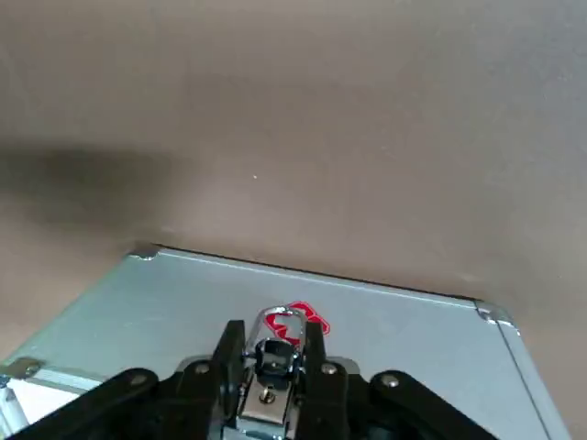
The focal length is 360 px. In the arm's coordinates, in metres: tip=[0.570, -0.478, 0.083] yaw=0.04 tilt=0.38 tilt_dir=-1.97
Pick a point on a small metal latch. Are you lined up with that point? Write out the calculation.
Small metal latch: at (270, 362)
Spot straight below the gripper: (276, 340)
Offset right in the image ≈ 0.001 m
Offset up in the image ≈ 0.003 m
Image right, in the arm's axes = (cos(yaw), sin(yaw)) = (cos(0.04), sin(0.04)) = (0.999, 0.040)
Image up, in the arm's axes = (-sin(yaw), cos(yaw)) = (-0.040, 0.999)
Move = offset right × image right + offset up × image up = 0.001 × (0.999, 0.040) + 0.003 × (-0.040, 0.999) = (0.001, 0.003) m
Goal = tip + move = (0.570, -0.478) + (0.001, 0.003) = (0.571, -0.475) m
Length of the move = √(0.001² + 0.003²) = 0.003 m
Lined up (within 0.02 m)? 0.003 < 0.02, so yes
